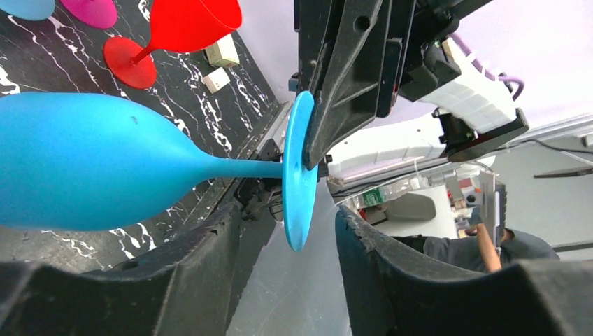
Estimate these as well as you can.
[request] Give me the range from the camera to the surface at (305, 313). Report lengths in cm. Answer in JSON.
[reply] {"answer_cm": 60.4}
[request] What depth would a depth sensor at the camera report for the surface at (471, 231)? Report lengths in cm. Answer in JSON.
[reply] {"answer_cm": 271.2}
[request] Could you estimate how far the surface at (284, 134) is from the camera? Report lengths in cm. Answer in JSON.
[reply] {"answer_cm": 72.5}
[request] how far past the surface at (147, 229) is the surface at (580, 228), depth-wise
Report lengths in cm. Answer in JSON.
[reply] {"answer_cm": 207.1}
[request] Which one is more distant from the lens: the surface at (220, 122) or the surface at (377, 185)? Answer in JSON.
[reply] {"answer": "surface at (377, 185)"}
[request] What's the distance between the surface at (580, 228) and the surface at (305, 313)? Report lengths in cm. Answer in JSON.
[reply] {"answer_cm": 296.7}
